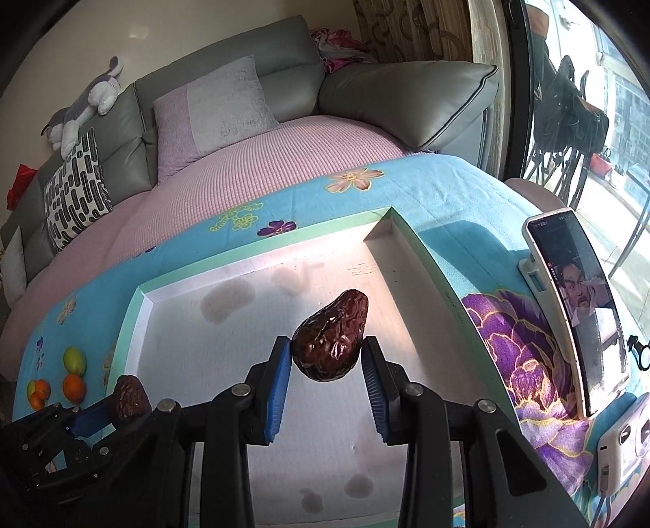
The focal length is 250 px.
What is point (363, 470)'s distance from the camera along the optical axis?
4.53 inches

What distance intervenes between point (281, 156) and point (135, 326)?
39.2 centimetres

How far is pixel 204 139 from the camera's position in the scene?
1.903 ft

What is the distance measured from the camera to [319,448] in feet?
0.425

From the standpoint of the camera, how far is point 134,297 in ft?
0.722

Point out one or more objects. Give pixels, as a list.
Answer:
- phone (576, 308)

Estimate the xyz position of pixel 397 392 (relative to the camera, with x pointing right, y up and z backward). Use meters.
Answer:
(0.026, -0.039, -0.078)

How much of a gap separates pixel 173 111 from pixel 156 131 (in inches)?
7.83

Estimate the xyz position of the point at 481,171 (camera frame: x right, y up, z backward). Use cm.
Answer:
(24.4, 16.7, -30.2)

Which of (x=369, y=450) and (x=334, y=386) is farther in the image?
(x=334, y=386)

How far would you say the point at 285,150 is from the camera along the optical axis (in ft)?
1.491

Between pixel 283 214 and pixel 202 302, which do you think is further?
pixel 283 214

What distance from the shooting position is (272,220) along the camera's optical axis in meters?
0.303

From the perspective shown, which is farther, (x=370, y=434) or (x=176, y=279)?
(x=176, y=279)

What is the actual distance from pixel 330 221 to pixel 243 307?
11.2 cm

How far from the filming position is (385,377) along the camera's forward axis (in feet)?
0.284

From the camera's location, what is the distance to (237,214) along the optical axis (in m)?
0.336

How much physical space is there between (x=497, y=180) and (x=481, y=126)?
242 mm
